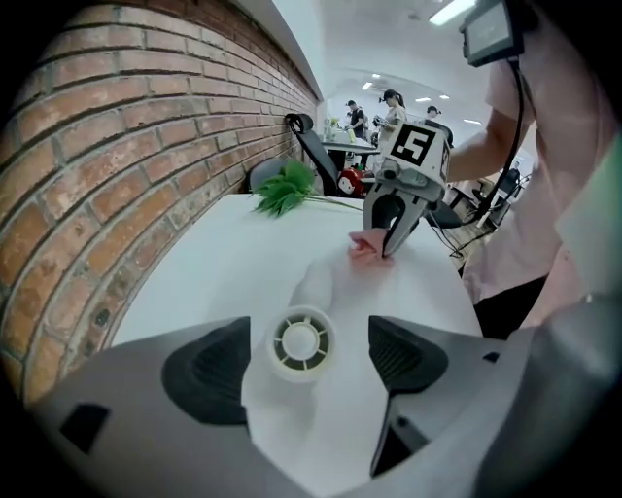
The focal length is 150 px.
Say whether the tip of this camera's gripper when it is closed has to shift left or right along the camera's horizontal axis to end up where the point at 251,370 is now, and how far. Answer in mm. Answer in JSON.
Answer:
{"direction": "left", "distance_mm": 74}

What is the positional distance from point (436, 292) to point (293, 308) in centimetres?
22.6

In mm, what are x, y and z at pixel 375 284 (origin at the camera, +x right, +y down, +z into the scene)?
(95, 55, 203)

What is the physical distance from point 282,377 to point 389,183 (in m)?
0.29

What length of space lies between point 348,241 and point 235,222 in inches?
9.90

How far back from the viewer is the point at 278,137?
2.489ft

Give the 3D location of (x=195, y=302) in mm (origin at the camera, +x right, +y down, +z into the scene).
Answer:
(-172, 83, 177)

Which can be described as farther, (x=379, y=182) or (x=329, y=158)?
(x=329, y=158)

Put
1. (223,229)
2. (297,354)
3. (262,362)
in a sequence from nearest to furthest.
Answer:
(297,354), (262,362), (223,229)

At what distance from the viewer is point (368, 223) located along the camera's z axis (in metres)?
0.23

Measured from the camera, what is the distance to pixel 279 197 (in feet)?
1.04

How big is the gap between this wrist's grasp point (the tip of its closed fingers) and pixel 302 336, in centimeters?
3.1

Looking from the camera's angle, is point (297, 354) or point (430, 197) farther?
point (430, 197)

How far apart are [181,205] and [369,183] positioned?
97.8 cm

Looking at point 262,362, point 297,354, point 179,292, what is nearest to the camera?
point 297,354

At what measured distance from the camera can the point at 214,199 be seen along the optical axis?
376mm

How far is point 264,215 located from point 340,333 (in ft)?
0.93

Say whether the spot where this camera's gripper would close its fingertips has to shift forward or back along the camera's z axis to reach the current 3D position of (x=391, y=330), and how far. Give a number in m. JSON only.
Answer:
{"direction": "back", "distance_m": 0.046}

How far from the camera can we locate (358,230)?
0.950ft

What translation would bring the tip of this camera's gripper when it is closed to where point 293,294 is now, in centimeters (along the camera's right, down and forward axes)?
(-3.3, 1.1, 8.3)

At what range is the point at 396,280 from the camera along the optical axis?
206 millimetres

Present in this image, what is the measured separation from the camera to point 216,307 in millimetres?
175

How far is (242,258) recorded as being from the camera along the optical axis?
9.39 inches

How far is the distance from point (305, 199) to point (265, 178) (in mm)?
281

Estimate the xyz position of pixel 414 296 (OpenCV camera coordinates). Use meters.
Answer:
(0.154, 0.073, 0.186)

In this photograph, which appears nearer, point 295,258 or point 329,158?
point 295,258

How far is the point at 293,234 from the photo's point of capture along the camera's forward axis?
0.28 meters
